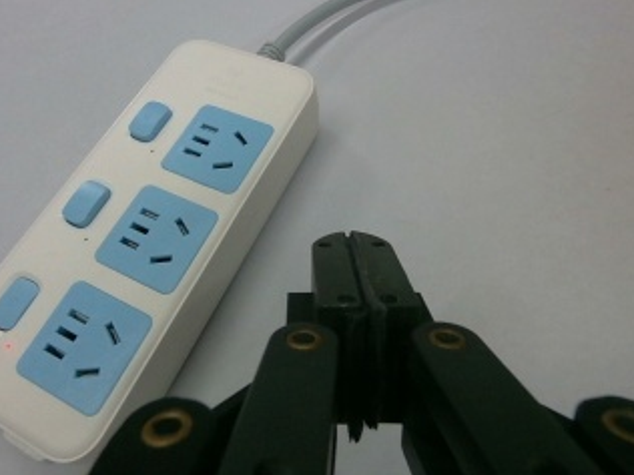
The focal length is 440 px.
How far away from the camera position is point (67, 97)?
0.753 ft

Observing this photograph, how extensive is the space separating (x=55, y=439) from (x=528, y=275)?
0.563 ft

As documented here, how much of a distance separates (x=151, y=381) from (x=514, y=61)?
21.7 centimetres

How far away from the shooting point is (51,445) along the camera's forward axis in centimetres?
12.8

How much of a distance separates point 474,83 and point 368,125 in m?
0.06

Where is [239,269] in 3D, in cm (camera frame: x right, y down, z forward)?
(-3.2, 1.3, 17.9)

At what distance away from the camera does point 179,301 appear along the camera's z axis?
0.472 ft

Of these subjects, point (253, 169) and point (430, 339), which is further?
point (253, 169)

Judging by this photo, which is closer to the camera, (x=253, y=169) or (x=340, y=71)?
(x=253, y=169)

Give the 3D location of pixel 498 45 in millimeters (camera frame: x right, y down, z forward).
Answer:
(93, -98, 222)

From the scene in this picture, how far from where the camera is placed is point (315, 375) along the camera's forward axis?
0.209ft

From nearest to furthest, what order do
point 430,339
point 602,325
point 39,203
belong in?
1. point 430,339
2. point 602,325
3. point 39,203

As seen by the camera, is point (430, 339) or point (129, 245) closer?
point (430, 339)

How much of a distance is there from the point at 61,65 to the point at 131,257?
0.516ft

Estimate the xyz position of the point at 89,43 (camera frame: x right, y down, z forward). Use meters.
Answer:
(-0.130, -0.111, 0.247)

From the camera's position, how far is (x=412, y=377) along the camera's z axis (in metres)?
0.07

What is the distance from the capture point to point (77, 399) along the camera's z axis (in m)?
0.13

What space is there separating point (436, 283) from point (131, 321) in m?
0.11

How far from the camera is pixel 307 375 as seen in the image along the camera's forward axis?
0.06 metres

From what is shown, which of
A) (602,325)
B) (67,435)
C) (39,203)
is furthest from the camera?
(39,203)

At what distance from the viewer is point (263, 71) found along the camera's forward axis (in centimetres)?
18.5

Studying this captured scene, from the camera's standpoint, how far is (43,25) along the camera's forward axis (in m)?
0.26
